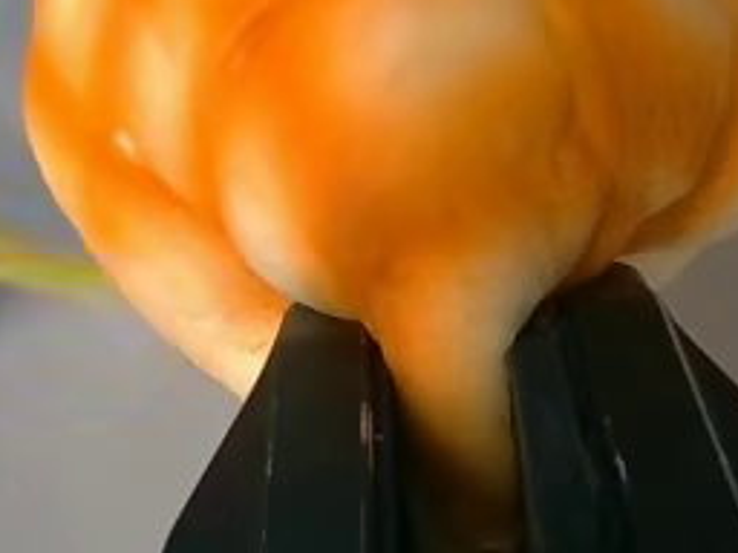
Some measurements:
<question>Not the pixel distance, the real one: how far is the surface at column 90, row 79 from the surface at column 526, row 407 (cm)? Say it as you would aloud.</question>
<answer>five centimetres</answer>
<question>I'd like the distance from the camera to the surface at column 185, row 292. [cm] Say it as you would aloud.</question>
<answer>nine centimetres</answer>
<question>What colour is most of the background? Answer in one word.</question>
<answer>Grey</answer>
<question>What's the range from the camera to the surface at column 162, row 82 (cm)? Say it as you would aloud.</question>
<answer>eight centimetres</answer>
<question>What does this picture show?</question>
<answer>A close-up of a rounded, folded orange object between two black gripper fingers, against a blurry grey background.</answer>
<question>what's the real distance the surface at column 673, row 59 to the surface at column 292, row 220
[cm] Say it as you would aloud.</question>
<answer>three centimetres</answer>
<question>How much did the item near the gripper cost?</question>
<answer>Can't tell from the photo.</answer>
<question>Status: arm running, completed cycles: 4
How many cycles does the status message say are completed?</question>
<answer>4 cycles</answer>
